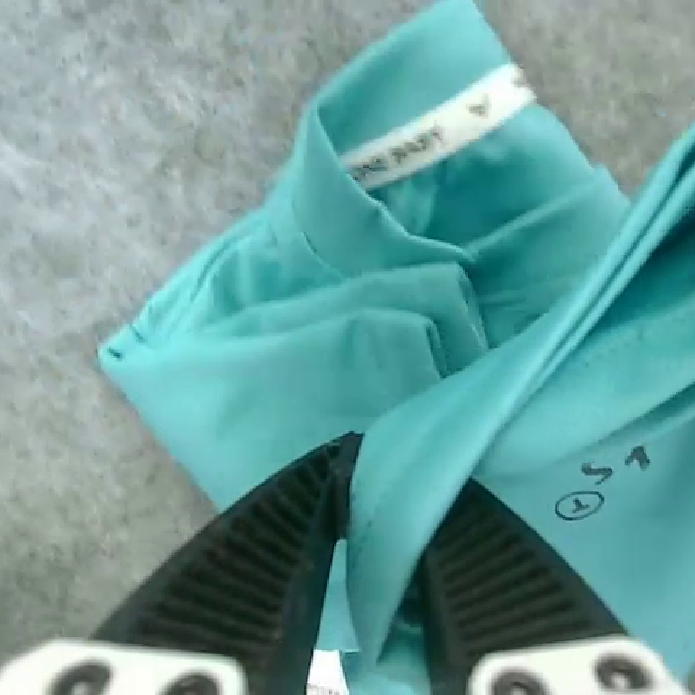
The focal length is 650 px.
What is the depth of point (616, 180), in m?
0.183
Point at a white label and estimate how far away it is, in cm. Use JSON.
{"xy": [459, 122], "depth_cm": 15.5}
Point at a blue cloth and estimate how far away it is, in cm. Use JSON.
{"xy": [404, 297], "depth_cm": 15.9}
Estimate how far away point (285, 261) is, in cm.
16.3
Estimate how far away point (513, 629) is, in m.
0.085
